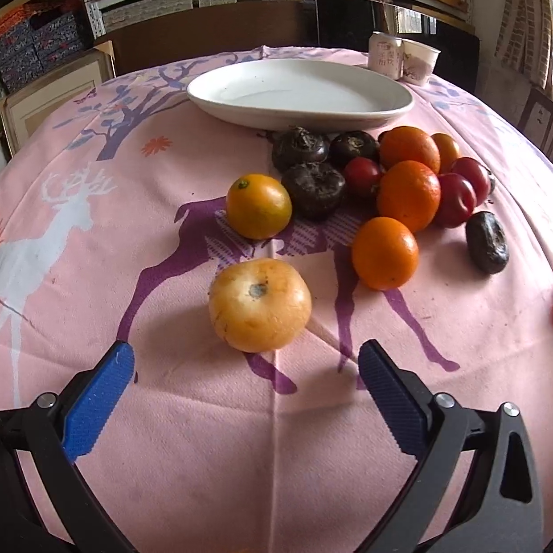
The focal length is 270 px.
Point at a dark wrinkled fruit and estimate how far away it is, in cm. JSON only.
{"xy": [314, 186], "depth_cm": 15.8}
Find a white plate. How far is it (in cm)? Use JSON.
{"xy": [272, 95], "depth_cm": 29.1}
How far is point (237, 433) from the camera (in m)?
0.101
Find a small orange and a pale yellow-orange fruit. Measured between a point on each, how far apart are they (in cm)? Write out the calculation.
Small orange: pixel (383, 252), depth ≈ 11.7 cm
Pale yellow-orange fruit: pixel (260, 300), depth ≈ 10.5 cm
Difference across the image ≈ 6.2 cm
Depth difference = 11.7 - 10.5 = 1.2 cm
Distance = √(difference across the image² + depth difference²) = √(6.2² + 1.2²) = 6.3 cm
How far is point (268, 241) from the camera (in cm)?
16.3
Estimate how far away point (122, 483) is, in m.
0.087
